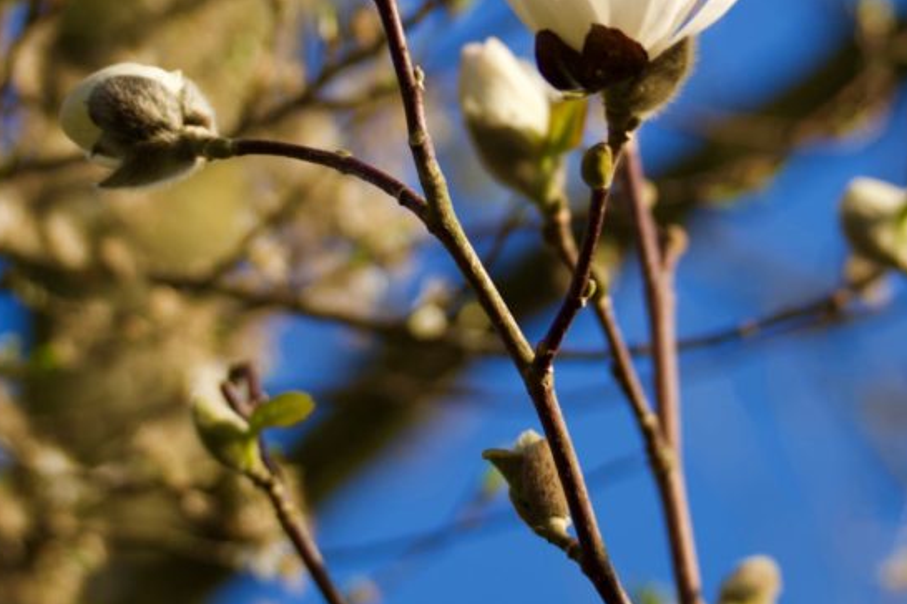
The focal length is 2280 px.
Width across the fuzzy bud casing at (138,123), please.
2.8 cm.

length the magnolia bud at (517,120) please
4.5 cm.

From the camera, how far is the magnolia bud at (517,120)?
57.5 cm.

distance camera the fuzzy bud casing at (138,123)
50.4 cm.

